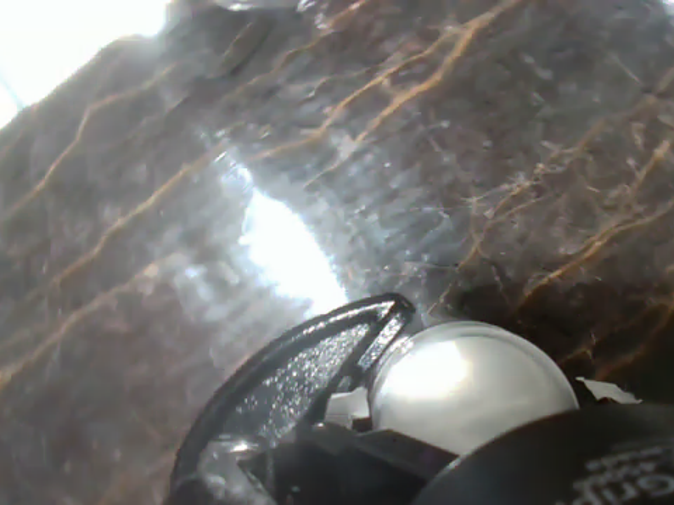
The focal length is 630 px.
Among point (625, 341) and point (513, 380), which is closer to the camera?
point (513, 380)

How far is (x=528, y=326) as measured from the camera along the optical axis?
270 millimetres

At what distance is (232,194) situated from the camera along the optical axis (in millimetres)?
281

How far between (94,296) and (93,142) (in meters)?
0.07

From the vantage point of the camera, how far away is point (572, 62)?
0.27 meters

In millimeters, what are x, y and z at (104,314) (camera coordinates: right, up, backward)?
(-102, -27, -283)

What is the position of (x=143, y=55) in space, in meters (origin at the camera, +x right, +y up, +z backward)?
(-0.086, 0.088, -0.287)

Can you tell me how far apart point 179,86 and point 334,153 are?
0.08m

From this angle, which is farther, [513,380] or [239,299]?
[239,299]

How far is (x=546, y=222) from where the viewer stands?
271mm

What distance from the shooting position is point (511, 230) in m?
0.27

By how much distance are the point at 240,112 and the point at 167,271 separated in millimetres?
77

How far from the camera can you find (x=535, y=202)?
27.1 centimetres

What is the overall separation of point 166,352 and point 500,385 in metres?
0.15

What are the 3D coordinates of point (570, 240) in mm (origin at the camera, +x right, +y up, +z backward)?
(100, 5, -270)

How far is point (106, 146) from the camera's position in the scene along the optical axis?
0.940 ft

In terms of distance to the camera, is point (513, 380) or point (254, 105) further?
point (254, 105)

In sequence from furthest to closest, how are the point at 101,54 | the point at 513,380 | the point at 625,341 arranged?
the point at 101,54, the point at 625,341, the point at 513,380

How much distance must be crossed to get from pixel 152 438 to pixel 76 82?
0.16 metres

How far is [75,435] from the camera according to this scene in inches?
11.12

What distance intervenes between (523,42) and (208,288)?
0.570 feet

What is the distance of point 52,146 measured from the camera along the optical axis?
289 millimetres

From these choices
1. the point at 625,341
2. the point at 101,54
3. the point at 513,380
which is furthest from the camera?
the point at 101,54
